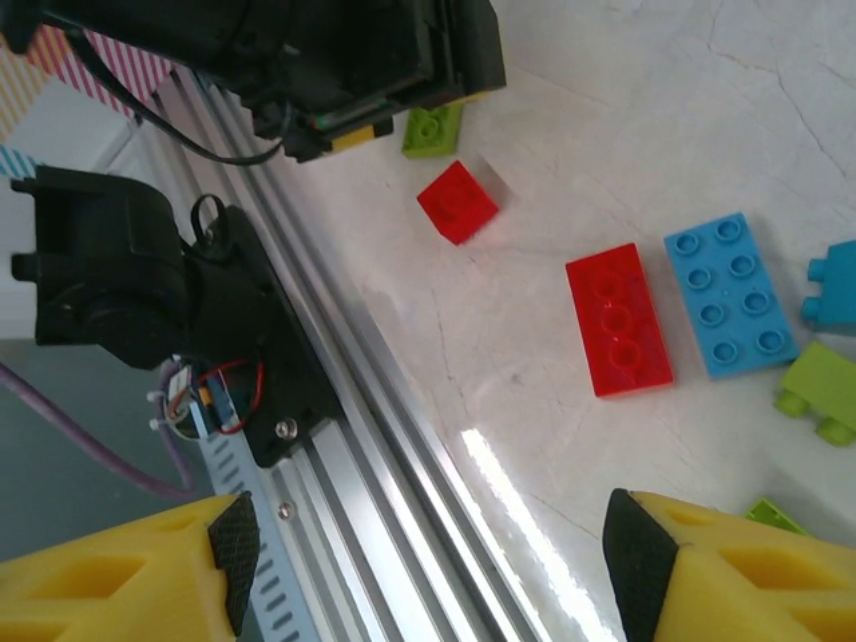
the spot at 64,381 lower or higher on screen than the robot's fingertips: higher
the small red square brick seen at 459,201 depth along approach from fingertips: 8.4 inches
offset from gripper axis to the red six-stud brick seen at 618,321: right: 3.3 inches, then down: 1.1 inches
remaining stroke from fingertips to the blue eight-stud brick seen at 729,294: 5.0 inches
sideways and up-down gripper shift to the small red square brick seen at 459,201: right: 0.7 inches, then up: 0.3 inches
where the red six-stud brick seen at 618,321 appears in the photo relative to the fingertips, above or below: above
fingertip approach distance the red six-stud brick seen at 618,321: 5.4 inches
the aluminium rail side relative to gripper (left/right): left
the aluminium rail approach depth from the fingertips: 6.8 inches
